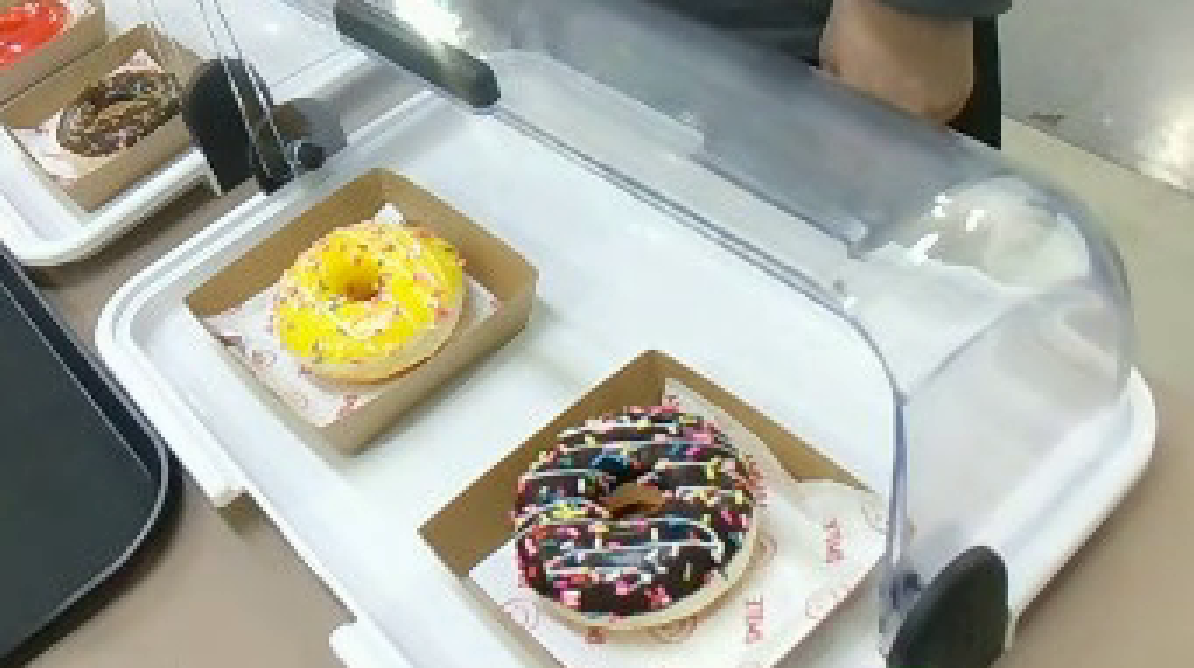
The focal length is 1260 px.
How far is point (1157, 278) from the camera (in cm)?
151.9
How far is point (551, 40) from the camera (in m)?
0.408
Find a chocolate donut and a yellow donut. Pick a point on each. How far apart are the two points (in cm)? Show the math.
Chocolate donut: at (635, 512), depth ≈ 45.6 cm
Yellow donut: at (372, 295), depth ≈ 60.4 cm
Difference in the image plane ≈ 13.5 cm
Depth difference = 60.4 - 45.6 = 14.8 cm
Total distance = sqrt(difference in the image plane^2 + depth difference^2) = sqrt(13.5^2 + 14.8^2) = 20.0 cm
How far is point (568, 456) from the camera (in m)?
0.481
